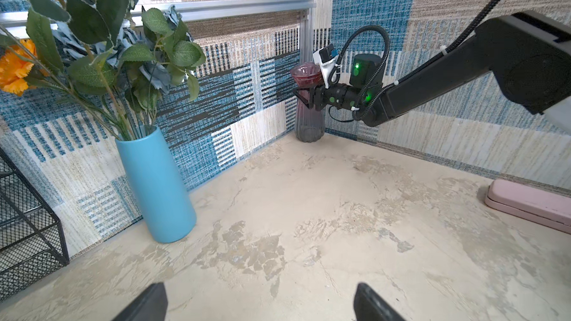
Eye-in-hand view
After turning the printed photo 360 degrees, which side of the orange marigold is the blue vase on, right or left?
Right
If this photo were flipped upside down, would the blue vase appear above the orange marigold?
Yes
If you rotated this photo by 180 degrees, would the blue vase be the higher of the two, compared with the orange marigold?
Yes
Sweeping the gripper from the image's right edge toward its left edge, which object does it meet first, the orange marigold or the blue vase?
The blue vase
